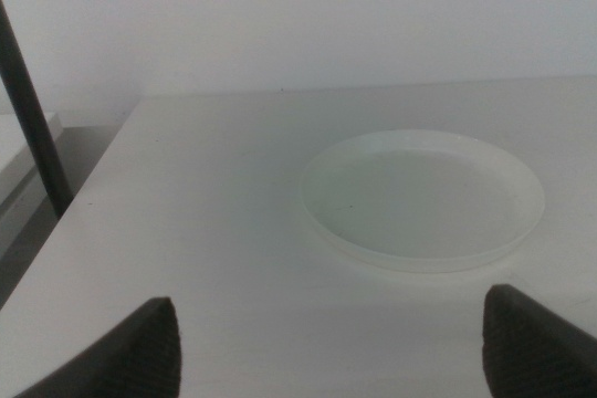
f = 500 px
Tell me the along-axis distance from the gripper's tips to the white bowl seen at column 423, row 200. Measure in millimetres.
276 millimetres
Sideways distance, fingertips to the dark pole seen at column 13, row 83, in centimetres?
Left by 24.1 centimetres
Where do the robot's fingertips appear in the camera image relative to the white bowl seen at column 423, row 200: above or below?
Below
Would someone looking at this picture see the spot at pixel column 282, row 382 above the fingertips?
No
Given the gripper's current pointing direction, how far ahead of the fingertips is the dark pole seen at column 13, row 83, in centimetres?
30.0 centimetres
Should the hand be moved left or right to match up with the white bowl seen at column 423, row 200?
Right
